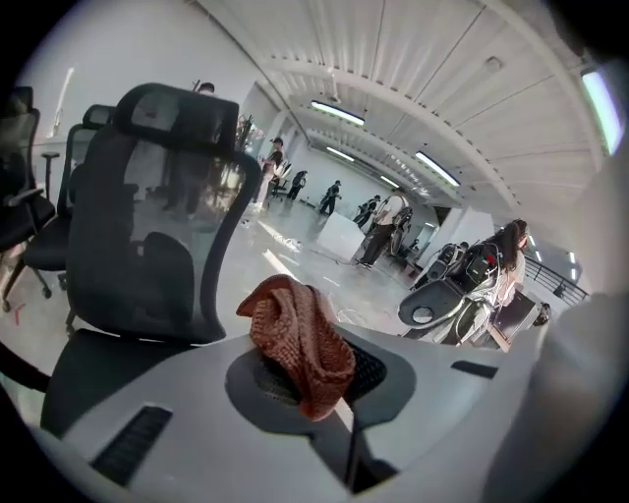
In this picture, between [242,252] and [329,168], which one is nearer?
[242,252]

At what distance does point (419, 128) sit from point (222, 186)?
349.0 centimetres

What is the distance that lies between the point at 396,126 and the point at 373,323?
366.1cm

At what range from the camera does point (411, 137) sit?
7.816 ft

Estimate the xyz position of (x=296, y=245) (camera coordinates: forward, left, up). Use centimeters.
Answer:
(232.5, 29.1, 9.2)

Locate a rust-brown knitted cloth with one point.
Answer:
(300, 343)

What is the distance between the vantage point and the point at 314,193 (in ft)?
15.64

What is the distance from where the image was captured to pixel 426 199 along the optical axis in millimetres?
4326

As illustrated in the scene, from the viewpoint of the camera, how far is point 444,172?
91.52 inches

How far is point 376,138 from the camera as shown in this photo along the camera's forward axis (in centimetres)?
321.0

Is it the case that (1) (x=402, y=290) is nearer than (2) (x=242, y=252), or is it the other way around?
(2) (x=242, y=252)

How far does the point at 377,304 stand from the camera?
1920 millimetres

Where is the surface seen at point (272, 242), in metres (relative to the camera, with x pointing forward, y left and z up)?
(2.049, 0.594, 0.124)

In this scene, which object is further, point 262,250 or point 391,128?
point 391,128

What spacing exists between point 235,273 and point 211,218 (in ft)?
3.40

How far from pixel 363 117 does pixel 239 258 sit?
12.452ft

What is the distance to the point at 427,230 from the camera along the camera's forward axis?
434.1 cm

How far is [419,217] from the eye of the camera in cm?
453.1
